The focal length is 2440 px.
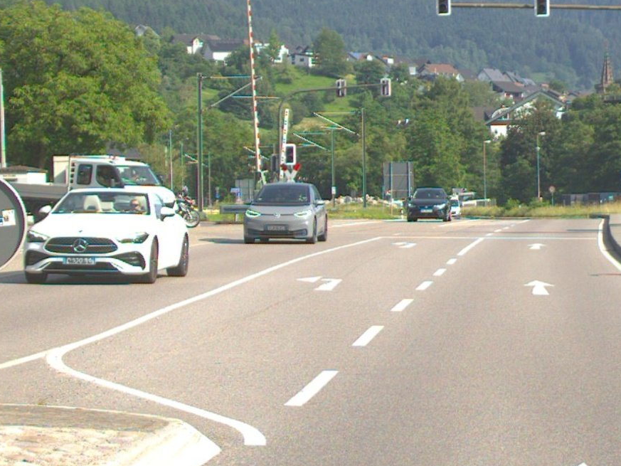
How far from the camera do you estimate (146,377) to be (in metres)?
18.2

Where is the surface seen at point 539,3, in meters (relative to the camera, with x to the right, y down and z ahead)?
(6.93, -6.89, 73.48)

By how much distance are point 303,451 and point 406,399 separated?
11.0 ft

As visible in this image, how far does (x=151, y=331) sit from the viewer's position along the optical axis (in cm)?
2377

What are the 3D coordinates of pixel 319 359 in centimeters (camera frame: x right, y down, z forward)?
(7, 104, 2017)

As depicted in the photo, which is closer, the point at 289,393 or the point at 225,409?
the point at 225,409

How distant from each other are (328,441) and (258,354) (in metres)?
6.55

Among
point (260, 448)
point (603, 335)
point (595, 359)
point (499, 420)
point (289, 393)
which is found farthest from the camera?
point (603, 335)

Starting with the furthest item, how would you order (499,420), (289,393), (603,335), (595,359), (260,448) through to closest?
(603,335), (595,359), (289,393), (499,420), (260,448)

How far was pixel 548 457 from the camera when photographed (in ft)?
44.2

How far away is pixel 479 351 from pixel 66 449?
977 centimetres

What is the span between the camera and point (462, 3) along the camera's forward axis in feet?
241

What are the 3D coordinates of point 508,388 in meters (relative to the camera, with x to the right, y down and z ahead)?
(1.43, 1.12, 17.61)

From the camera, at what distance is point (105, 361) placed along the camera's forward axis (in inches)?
781

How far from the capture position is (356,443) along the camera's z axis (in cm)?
1408

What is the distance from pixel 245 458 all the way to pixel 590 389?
4956mm

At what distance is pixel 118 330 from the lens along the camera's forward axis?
2357 centimetres

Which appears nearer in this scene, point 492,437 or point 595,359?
point 492,437

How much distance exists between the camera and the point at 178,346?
21709 millimetres

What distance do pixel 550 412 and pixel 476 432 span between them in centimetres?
134

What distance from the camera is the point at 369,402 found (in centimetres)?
1651

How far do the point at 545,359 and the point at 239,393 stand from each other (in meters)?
4.16
